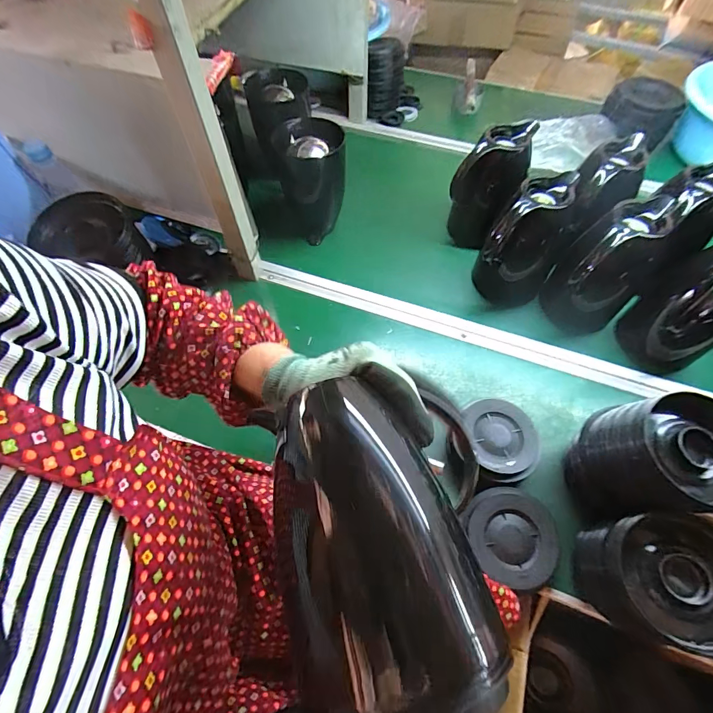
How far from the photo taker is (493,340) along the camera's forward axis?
668 mm

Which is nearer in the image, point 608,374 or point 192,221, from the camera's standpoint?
point 608,374

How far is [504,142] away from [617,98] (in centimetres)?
50.8

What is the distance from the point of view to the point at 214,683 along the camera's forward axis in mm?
335

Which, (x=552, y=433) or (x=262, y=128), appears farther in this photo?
(x=262, y=128)

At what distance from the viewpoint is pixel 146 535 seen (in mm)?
254

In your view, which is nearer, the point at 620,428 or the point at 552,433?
the point at 620,428

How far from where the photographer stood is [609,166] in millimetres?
605

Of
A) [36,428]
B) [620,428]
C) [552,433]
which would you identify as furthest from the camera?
[552,433]

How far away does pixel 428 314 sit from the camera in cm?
69.7

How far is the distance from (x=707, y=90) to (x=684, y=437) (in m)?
1.067

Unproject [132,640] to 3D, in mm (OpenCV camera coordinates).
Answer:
(-133, 169, 229)

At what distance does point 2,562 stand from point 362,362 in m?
0.238

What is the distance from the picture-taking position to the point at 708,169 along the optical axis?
1.968 feet

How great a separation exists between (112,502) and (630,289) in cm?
74.6

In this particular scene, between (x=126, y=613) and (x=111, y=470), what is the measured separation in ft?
0.279

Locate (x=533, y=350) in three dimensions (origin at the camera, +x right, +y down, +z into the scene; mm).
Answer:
(304, -10, 657)

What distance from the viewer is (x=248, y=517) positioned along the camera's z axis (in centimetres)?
41.8

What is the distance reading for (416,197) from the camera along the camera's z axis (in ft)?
2.510

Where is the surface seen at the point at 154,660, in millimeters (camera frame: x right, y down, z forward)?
(-128, 193, 244)

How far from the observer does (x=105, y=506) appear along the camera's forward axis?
0.240m

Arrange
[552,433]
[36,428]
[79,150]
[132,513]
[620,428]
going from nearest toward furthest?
[36,428] < [132,513] < [620,428] < [552,433] < [79,150]

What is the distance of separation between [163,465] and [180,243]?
0.593m
